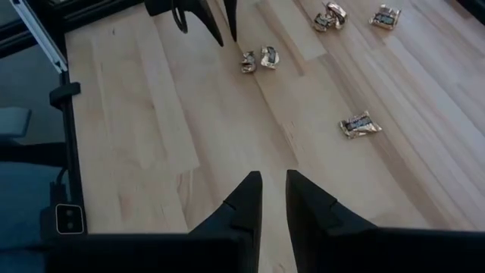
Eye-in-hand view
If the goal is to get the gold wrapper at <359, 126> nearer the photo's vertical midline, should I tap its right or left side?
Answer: right
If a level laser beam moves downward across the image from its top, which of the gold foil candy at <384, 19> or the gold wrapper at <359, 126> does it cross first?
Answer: the gold foil candy
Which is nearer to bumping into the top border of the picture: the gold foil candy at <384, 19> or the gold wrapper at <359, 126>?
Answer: the gold foil candy
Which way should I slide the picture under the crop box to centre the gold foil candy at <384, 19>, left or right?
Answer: left
